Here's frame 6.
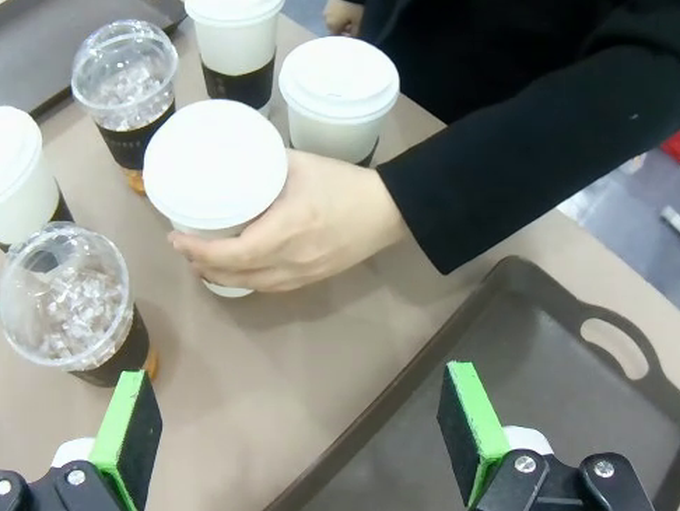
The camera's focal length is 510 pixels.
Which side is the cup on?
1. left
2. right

1

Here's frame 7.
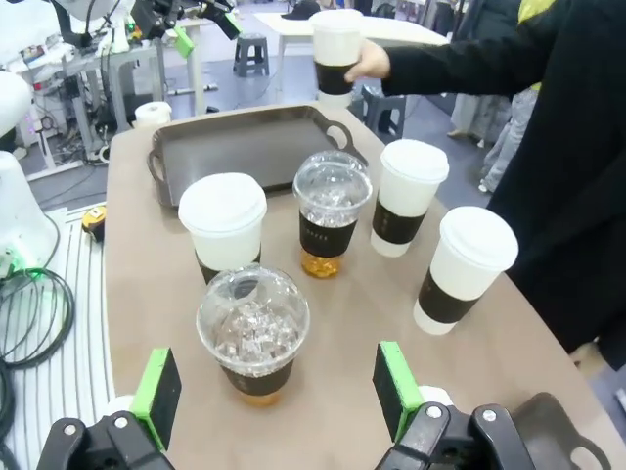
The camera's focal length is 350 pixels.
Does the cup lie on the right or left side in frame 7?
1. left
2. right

2

